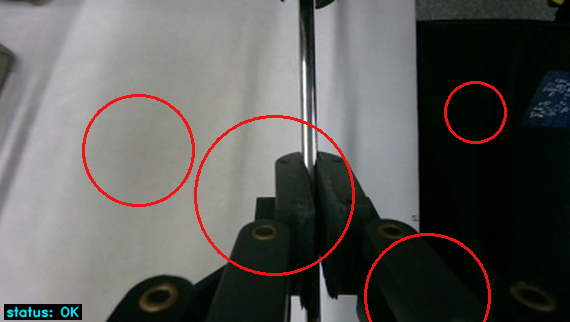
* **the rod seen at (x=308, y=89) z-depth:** 9.5 centimetres
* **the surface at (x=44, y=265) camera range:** 16.0 centimetres
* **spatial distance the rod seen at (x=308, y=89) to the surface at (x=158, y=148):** 11.0 centimetres
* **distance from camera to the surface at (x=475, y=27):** 27.9 centimetres
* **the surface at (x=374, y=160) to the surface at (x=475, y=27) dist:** 20.0 centimetres
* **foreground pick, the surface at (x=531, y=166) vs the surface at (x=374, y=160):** the surface at (x=374, y=160)
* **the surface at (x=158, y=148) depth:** 17.5 centimetres
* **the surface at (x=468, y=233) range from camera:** 20.1 centimetres
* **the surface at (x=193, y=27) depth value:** 19.7 centimetres
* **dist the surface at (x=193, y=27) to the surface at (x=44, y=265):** 15.2 centimetres
